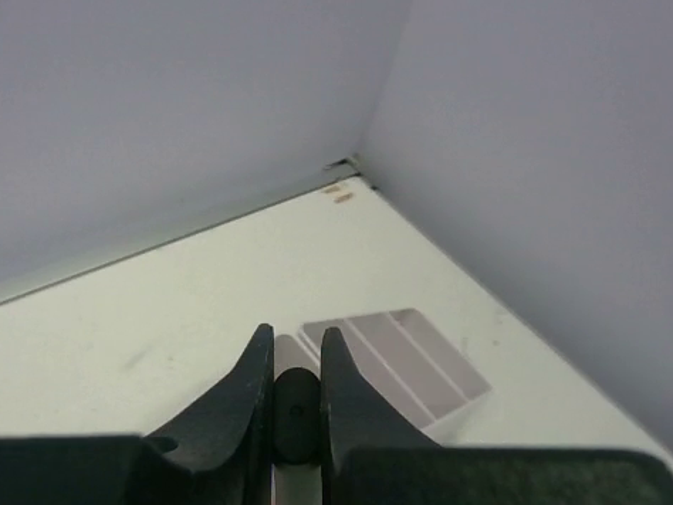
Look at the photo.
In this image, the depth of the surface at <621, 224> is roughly 531 millimetres.
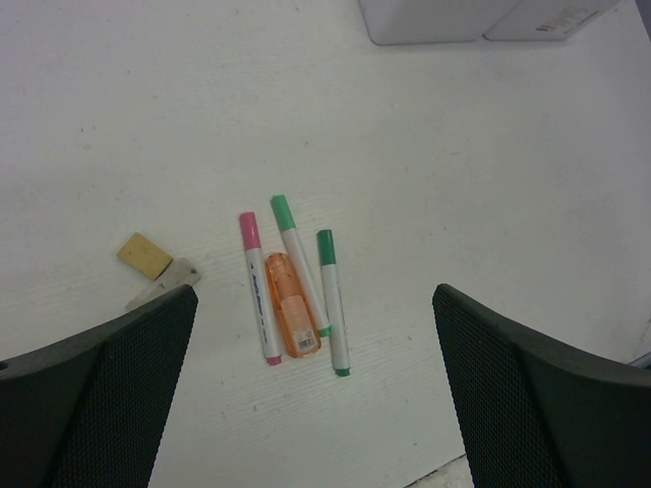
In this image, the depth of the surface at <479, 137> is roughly 424 millimetres.
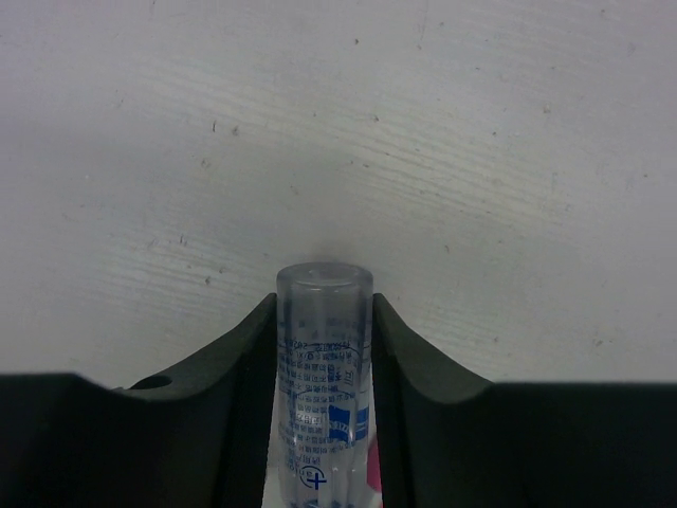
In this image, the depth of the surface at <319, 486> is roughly 148 millimetres.
